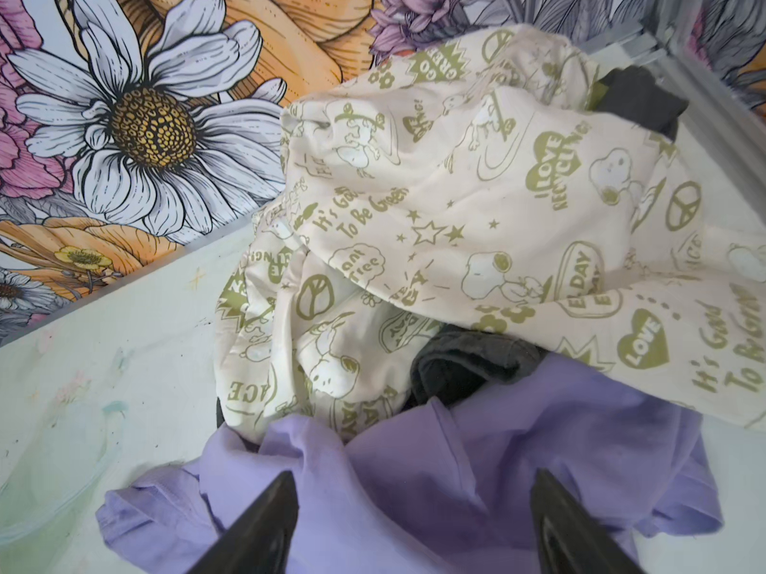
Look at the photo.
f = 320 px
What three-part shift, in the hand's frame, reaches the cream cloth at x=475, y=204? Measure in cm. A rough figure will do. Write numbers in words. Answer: Four centimetres right; four centimetres up; sixteen centimetres forward.
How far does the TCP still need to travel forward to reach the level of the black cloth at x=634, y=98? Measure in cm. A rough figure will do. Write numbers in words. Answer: Twenty-two centimetres.
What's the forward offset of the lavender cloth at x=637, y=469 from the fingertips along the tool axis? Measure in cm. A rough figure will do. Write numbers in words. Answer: Five centimetres.
